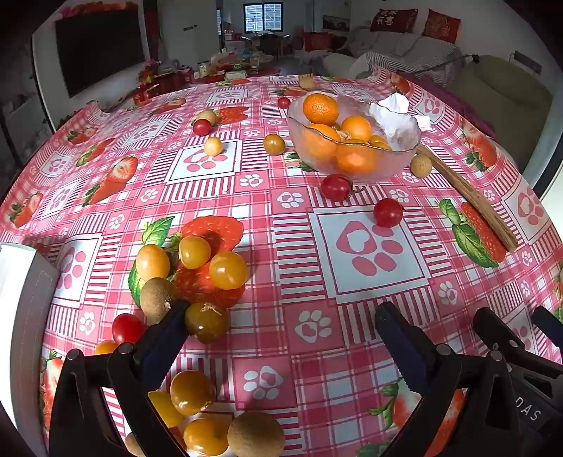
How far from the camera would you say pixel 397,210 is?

approximately 13.6 cm

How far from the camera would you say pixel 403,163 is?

approximately 14.8 cm

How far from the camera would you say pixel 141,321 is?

approximately 10.5 cm

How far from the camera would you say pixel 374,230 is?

approximately 14.5 cm

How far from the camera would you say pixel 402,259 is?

approximately 13.1 cm

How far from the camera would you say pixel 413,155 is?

approximately 14.3 cm

